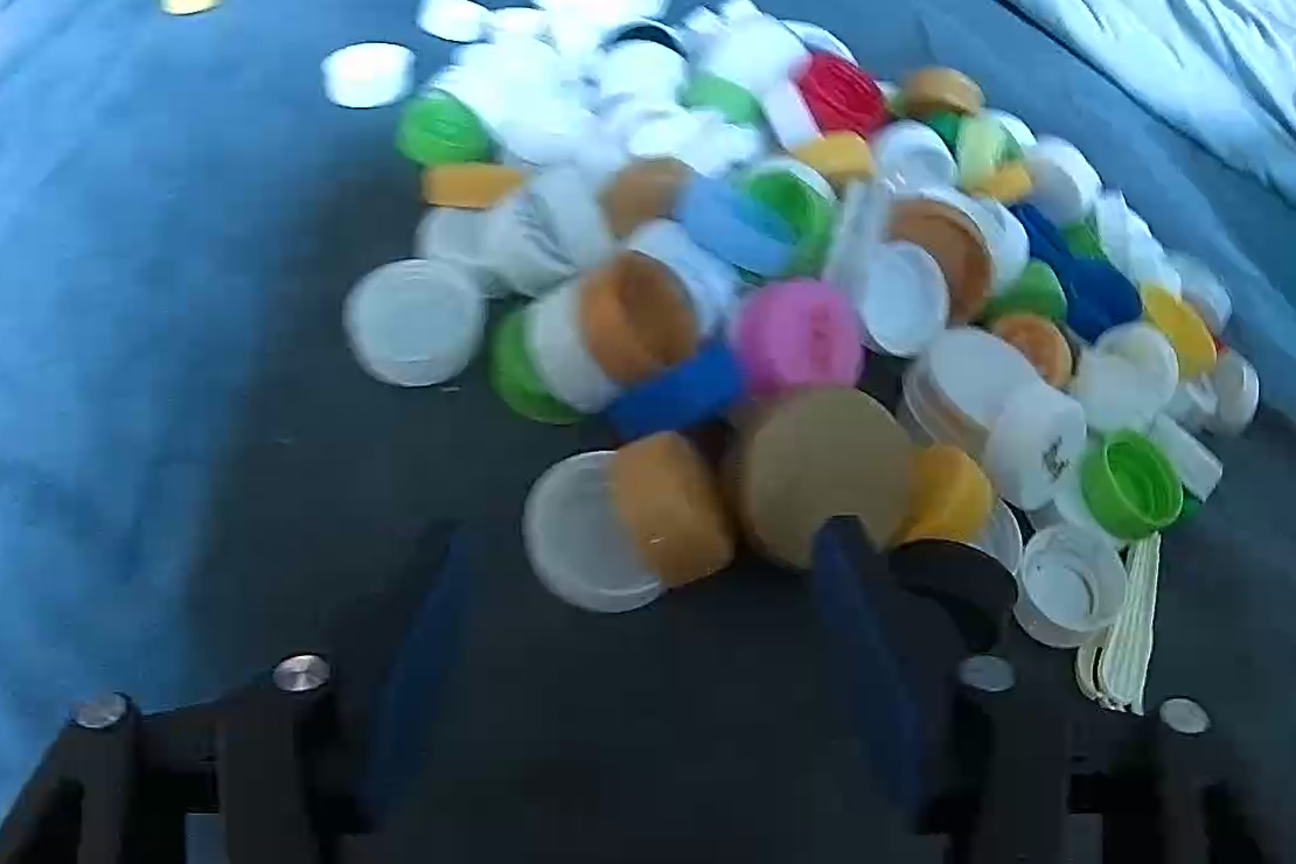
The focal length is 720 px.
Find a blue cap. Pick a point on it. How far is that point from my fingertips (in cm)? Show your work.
Where the fingertips would meet: at (635, 540), depth ≈ 13.1 cm
Blue cap: at (691, 392), depth ≈ 14.4 cm
Ahead = object depth - fingertip depth = 14.4 - 13.1 = 1.3 cm
Right of the fingertips ≈ 1.1 cm
Down from the fingertips ≈ -2.7 cm
Straight-line distance = √(ahead² + right² + down²) = √(1.3² + 1.1² + (-2.7)²) = 3.2 cm
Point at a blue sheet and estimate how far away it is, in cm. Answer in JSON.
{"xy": [42, 430], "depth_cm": 13.2}
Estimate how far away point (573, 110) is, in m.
0.22
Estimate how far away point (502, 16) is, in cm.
29.2
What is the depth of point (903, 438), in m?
0.14
